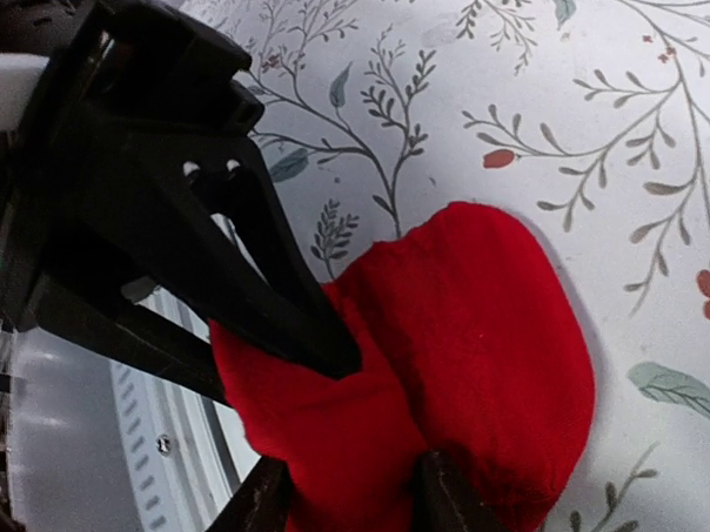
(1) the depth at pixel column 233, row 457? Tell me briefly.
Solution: I'd say 14.0 cm.
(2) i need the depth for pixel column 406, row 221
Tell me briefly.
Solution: Its depth is about 13.0 cm.
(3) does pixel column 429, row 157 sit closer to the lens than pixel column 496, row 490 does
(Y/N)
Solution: N
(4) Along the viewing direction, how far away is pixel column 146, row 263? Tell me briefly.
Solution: 7.5 cm.
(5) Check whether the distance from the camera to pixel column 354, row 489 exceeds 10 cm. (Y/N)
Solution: N
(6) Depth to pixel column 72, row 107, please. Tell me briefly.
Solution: Looks like 6.4 cm.
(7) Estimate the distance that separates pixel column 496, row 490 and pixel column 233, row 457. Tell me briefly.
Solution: Looks like 10.3 cm.
